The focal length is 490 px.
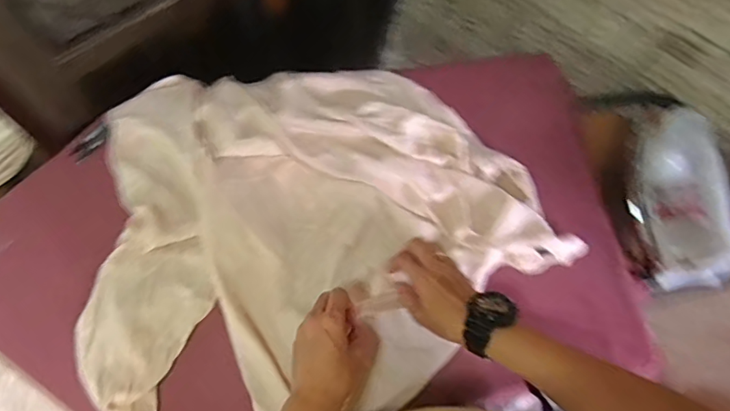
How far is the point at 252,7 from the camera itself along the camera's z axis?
0.772m

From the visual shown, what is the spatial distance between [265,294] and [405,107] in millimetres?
330

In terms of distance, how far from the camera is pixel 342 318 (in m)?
0.526

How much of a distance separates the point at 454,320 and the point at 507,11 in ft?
1.952

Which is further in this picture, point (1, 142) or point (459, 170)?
point (1, 142)

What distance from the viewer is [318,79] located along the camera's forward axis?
2.329 ft

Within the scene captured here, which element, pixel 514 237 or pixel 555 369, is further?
pixel 514 237

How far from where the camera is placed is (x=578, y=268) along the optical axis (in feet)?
2.190

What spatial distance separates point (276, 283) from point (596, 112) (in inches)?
21.56

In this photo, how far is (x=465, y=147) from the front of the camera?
26.64 inches

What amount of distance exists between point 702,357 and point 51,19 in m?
1.133

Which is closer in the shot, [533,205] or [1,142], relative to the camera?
[533,205]

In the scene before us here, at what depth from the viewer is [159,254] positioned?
0.612m

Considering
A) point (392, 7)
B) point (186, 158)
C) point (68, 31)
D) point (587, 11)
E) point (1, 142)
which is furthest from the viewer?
point (392, 7)

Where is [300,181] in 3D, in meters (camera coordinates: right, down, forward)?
(-0.090, -0.034, 0.662)

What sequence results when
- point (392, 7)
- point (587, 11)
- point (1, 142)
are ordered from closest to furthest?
point (587, 11), point (1, 142), point (392, 7)

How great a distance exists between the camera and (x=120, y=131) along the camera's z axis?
650mm

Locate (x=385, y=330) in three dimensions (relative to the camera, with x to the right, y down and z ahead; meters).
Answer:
(0.022, 0.155, 0.622)

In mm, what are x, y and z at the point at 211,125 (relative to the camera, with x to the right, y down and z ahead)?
(-219, -113, 665)

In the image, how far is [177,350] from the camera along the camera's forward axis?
1.953 feet

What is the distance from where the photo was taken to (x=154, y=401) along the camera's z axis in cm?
58.1

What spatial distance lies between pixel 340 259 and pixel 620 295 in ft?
1.179

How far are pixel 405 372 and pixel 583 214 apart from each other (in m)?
0.318
